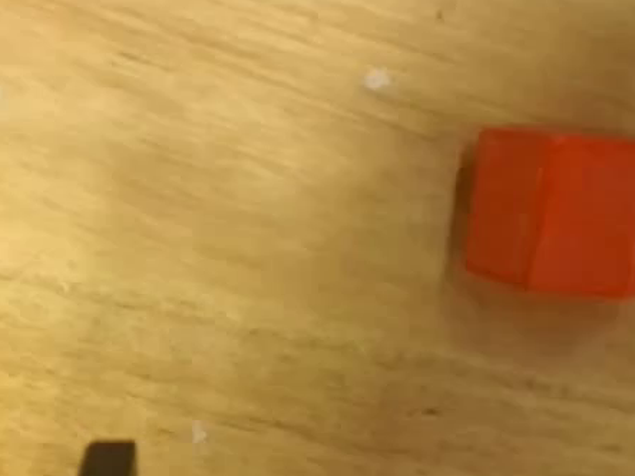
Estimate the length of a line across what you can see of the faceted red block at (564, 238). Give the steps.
Actual size ~ 3.0 cm
Edge pixels: (559, 297), (575, 132)
Apparent size = sqrt((575 - 559)**2 + (297 - 132)**2) = 166 px
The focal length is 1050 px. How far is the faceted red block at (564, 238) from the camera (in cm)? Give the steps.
Distance from the camera = focal length * actual size / apparent size = 1050 * 3.0 / 166 = 19.0 cm
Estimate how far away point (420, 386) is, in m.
0.240
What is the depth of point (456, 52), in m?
0.219
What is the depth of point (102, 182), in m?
0.234
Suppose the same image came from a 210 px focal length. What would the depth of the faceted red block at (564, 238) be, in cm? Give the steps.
Distance from the camera = focal length * actual size / apparent size = 210 * 3.0 / 166 = 3.8 cm
